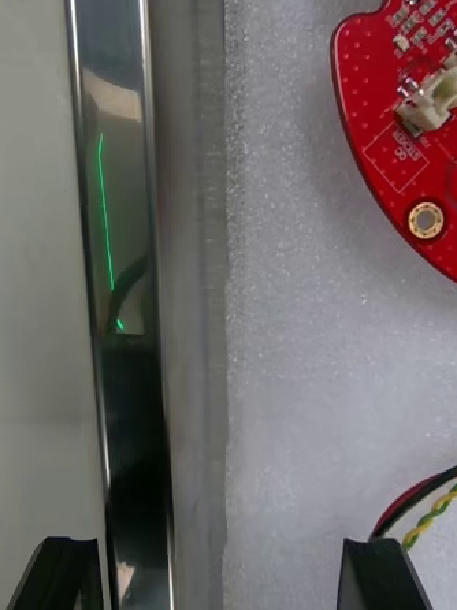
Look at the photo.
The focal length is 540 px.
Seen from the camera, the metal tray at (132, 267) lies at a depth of 80 millimetres.
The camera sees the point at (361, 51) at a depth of 82 millimetres.
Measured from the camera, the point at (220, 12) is 93 millimetres away.
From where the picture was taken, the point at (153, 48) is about 74 millimetres away.
